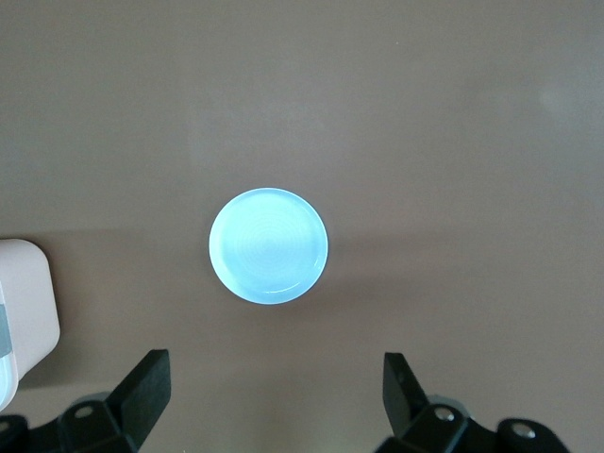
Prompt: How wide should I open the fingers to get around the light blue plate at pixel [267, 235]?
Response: Approx. 7.3 inches

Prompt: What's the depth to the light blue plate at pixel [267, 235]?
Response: Approx. 23.0 inches

